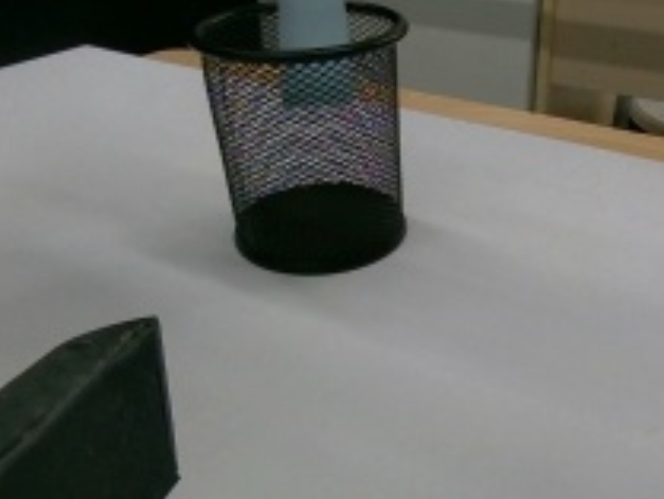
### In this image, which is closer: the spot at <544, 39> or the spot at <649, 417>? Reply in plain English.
Closer: the spot at <649, 417>

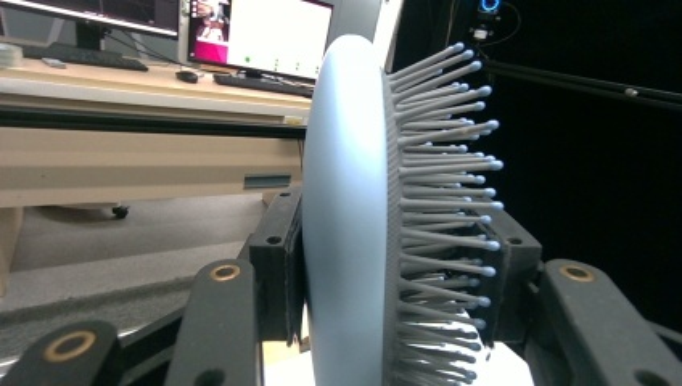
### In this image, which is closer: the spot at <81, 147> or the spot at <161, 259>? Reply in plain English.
Closer: the spot at <81, 147>

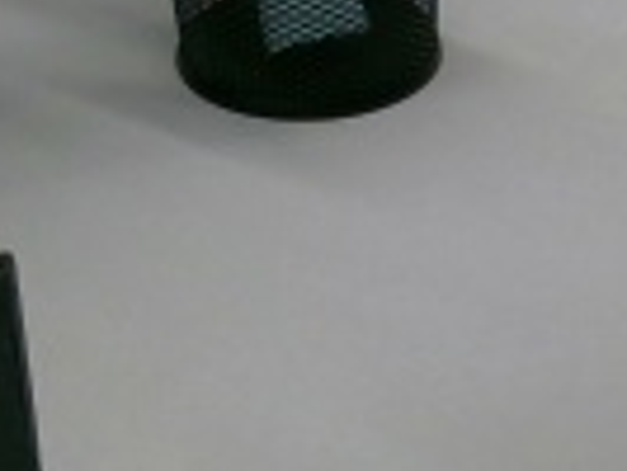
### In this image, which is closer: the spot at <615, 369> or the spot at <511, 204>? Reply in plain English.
Closer: the spot at <615, 369>

